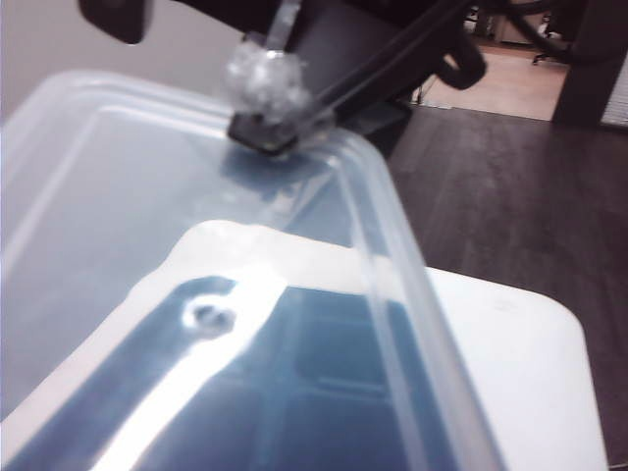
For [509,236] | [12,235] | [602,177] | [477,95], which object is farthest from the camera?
[477,95]

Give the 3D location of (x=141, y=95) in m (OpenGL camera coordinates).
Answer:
(-0.112, 0.088, -0.279)

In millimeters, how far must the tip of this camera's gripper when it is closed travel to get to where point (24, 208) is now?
189

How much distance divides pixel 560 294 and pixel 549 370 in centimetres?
128.0

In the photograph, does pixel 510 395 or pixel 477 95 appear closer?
pixel 510 395

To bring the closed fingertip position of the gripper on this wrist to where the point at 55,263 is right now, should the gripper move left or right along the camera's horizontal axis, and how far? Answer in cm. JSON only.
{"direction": "left", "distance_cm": 10.7}

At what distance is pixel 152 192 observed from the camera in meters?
0.226

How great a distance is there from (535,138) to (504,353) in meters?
2.638

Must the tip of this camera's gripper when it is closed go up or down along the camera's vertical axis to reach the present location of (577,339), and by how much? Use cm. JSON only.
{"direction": "down", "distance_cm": 6.1}

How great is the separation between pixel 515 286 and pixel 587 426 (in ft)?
4.216

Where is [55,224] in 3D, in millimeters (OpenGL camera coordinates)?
(-125, 6, -210)

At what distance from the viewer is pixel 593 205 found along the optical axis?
204.6 cm

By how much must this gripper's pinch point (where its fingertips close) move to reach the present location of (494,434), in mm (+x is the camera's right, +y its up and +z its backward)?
(140, -113, -246)

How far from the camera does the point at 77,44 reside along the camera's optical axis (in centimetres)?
70.6

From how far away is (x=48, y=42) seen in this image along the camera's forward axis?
665 millimetres

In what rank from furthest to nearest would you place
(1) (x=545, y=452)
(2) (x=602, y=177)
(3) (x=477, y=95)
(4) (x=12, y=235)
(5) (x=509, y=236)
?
(3) (x=477, y=95) > (2) (x=602, y=177) > (5) (x=509, y=236) > (1) (x=545, y=452) > (4) (x=12, y=235)

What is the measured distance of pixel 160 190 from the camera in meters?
0.227

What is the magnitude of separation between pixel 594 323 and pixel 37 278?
158.6 cm

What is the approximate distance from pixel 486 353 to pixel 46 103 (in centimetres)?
39.2

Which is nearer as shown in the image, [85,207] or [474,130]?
[85,207]

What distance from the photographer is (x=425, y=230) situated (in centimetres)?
182.6

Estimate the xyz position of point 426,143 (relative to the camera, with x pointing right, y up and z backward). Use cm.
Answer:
(60.7, 54.3, -260.1)

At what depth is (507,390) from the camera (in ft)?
1.236

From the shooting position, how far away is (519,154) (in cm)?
250.1

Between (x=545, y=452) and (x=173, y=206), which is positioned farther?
(x=545, y=452)

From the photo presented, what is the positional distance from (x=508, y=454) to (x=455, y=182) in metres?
1.983

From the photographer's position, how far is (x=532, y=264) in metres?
1.654
